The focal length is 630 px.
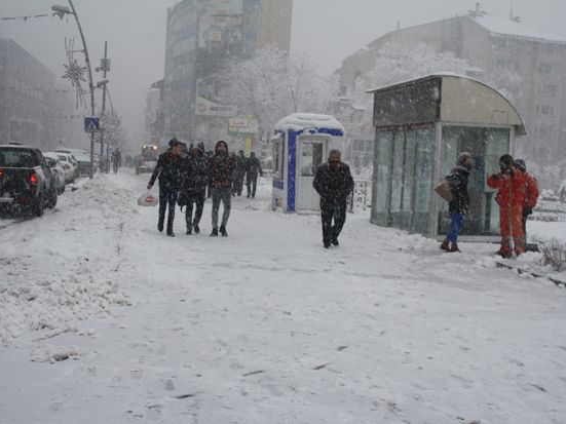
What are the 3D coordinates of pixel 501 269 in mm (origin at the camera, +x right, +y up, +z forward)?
(3500, -920, 10085)

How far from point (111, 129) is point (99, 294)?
5040 cm

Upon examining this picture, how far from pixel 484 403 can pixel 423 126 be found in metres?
10.1

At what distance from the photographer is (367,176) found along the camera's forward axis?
1813 inches

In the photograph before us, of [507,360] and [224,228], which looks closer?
[507,360]

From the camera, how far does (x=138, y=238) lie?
37.8 feet

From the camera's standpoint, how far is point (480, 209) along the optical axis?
1361 centimetres

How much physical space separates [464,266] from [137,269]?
5.17 metres

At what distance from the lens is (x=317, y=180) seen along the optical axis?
11772mm

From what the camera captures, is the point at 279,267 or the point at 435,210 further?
the point at 435,210

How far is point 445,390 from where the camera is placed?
4.42m

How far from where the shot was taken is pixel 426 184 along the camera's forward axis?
14.0 meters

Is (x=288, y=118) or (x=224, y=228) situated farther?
(x=288, y=118)

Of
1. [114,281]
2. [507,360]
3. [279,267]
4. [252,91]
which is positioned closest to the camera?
[507,360]

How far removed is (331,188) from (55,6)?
907 inches

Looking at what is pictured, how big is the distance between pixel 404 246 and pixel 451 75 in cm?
368

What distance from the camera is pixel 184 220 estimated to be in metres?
15.8

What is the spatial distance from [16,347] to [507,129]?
11.3 meters

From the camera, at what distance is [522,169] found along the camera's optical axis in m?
11.5

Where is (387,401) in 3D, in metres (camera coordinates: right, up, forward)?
(0.69, -1.25, 4.15)

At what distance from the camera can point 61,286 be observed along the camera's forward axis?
6.66 m

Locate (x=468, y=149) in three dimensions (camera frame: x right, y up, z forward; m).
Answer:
(3.99, 1.35, 13.54)

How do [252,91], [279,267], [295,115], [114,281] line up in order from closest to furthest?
1. [114,281]
2. [279,267]
3. [295,115]
4. [252,91]
